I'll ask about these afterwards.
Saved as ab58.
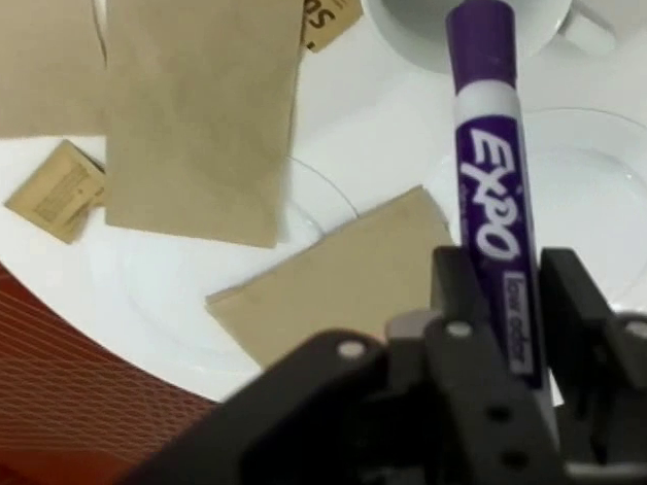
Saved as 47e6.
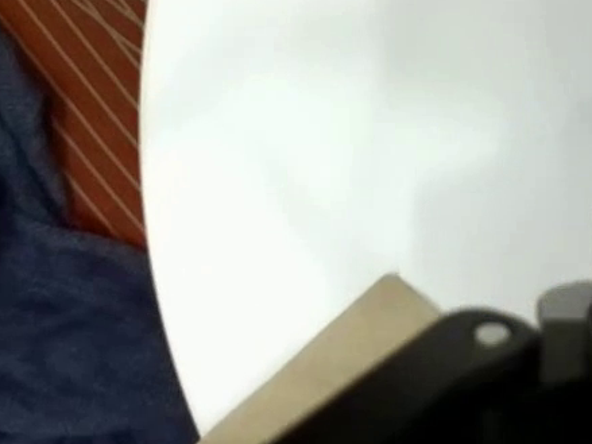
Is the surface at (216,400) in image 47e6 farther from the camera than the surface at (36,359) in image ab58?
no
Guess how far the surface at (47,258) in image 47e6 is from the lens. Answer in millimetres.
~650 mm
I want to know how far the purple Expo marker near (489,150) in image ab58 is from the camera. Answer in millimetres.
~167 mm
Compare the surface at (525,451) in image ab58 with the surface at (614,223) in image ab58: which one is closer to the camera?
the surface at (525,451) in image ab58
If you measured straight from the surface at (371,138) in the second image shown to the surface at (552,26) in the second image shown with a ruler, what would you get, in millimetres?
~69 mm
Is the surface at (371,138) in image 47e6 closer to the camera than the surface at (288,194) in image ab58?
yes
